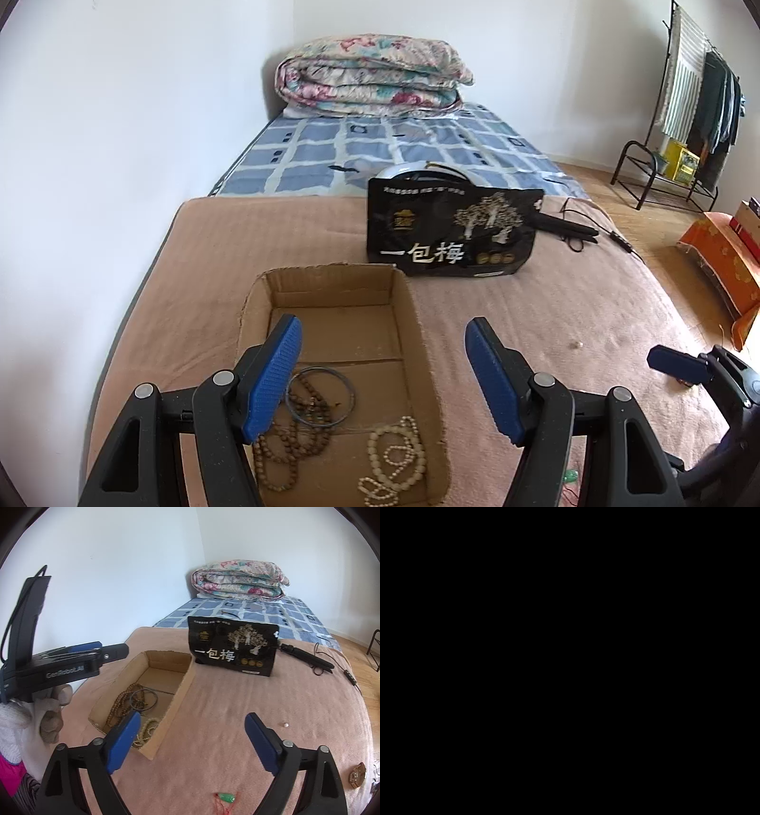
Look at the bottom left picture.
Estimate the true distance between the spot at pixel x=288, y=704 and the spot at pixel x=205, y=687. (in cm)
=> Straight line: 21.3 centimetres.
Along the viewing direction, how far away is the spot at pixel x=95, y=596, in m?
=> That's 0.427 metres.
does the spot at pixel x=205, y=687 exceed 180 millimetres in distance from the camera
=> Yes.
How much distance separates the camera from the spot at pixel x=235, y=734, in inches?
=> Maybe 10.1 inches.
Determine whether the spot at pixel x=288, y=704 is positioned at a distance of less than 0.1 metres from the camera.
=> No.
